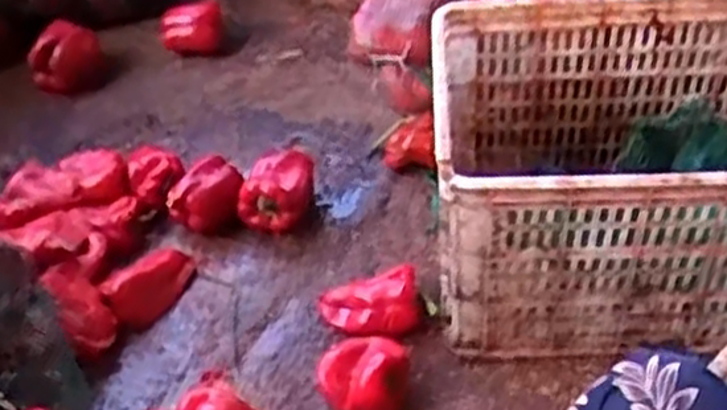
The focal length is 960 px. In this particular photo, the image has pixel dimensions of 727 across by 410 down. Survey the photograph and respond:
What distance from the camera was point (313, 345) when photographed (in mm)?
1247

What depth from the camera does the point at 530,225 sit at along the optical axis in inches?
41.30

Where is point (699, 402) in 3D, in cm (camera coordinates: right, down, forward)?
(21.6, 12.7, 60.3)

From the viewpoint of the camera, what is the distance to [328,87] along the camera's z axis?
1.70m

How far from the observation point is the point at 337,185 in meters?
1.49

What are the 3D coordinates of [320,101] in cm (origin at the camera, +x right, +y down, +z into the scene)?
(-7.3, -17.4, 166.3)

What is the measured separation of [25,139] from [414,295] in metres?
0.81

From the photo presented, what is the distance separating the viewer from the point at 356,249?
4.629 ft

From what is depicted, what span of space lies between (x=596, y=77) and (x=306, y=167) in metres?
0.43

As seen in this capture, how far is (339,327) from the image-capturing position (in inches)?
49.48

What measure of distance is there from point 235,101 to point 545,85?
0.57 m

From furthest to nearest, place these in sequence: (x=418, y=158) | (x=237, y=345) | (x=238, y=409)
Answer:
(x=418, y=158) > (x=237, y=345) > (x=238, y=409)

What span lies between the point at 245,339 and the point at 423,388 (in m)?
0.25

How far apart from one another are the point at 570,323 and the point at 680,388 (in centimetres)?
57.4

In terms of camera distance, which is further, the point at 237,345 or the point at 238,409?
the point at 237,345

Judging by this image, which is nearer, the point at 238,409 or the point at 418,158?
the point at 238,409

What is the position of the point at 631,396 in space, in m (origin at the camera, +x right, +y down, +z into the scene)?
(0.179, 0.128, 0.629)

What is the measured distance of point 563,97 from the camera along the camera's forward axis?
4.457 feet

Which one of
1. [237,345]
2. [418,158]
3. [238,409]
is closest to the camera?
[238,409]

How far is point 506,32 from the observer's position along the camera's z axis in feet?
4.29

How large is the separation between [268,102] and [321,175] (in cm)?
23.6

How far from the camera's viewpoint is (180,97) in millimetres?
1684
